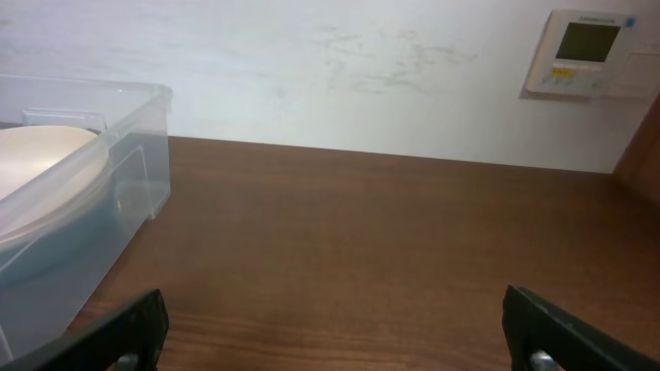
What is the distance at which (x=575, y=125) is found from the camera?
0.598 meters

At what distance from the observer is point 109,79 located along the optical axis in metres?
0.573

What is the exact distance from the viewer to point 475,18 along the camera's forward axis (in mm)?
520

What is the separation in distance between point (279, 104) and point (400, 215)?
0.963 feet

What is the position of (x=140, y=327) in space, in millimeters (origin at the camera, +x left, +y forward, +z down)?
(48, 85, 37)

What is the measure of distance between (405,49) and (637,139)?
45.6 cm

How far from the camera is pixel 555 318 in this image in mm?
71

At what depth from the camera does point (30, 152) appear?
374mm

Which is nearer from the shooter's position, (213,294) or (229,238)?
(213,294)

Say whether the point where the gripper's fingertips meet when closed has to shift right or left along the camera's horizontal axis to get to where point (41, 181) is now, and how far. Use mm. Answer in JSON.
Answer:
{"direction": "left", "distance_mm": 184}

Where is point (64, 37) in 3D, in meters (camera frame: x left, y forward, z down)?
(0.429, 0.541, -0.240)

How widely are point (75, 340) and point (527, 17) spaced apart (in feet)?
2.132

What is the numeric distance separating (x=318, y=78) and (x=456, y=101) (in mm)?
244

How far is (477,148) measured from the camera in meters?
0.626

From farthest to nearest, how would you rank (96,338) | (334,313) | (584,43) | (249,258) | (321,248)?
(584,43), (321,248), (249,258), (334,313), (96,338)

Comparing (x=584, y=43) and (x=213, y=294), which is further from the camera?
(x=584, y=43)

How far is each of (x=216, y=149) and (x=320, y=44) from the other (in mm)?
252

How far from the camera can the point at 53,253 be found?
0.238 metres

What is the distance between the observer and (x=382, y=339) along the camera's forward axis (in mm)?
285

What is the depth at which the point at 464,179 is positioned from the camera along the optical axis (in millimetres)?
567

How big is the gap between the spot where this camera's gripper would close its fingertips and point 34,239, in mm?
228

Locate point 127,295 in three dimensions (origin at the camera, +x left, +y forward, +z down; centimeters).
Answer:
(18.2, 30.3, 10.1)

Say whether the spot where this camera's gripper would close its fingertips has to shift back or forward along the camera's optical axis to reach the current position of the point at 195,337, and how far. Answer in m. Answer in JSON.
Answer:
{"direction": "forward", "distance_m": 0.178}

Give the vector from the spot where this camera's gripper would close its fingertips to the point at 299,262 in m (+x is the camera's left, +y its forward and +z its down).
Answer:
(0.029, 0.266, 0.049)

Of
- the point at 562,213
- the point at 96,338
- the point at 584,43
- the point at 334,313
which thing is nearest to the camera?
the point at 96,338

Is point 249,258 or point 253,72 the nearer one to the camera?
point 249,258

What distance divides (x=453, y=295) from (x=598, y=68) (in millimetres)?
493
